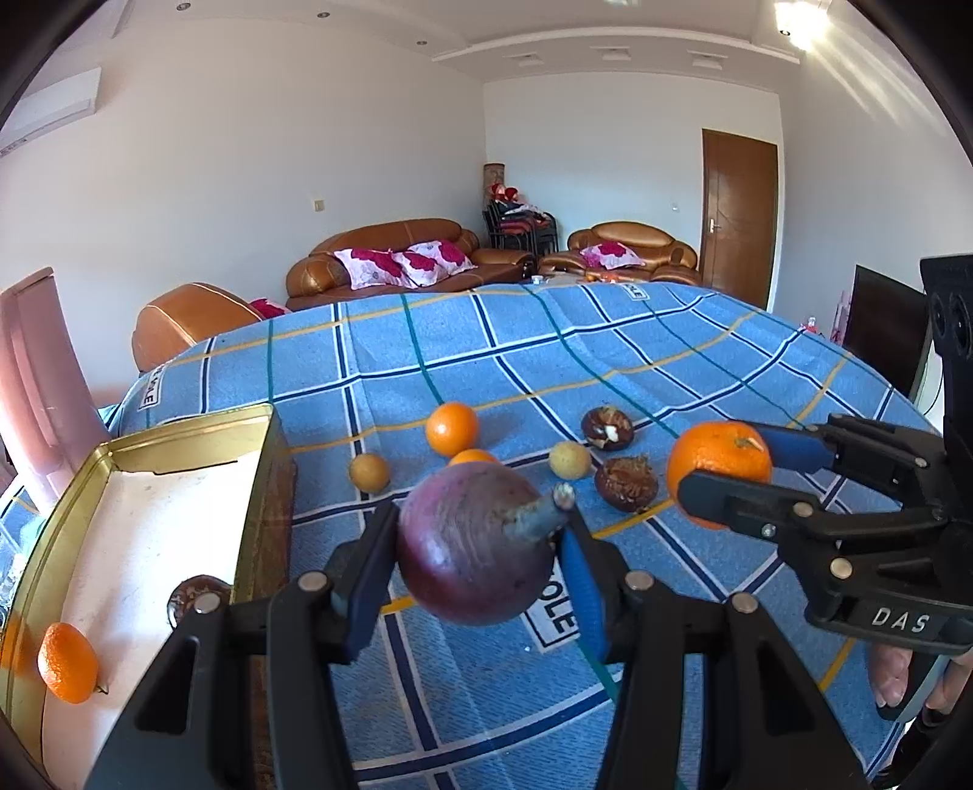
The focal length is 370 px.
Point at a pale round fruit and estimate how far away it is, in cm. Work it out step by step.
Pixel: (569, 460)
Opposite edges: (548, 464), (591, 458)
Apparent size = √((591 - 548)² + (464 - 458)²) = 43 px
Actual size ≈ 2.8 cm
Depth = focal length × actual size / apparent size = 370 × 2.8 / 43 = 24.1 cm
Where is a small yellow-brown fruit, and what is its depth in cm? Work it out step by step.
Pixel: (370, 473)
Opposite edges: (348, 474), (390, 474)
Apparent size = 390 - 348 = 42 px
Actual size ≈ 2.7 cm
Depth = focal length × actual size / apparent size = 370 × 2.7 / 42 = 23.8 cm
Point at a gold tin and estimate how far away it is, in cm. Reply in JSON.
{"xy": [183, 426], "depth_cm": 22.1}
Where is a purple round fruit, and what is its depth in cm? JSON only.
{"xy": [478, 541], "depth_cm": 9.1}
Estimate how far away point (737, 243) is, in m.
2.970
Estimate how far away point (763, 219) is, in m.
2.649
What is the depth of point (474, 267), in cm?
299.8
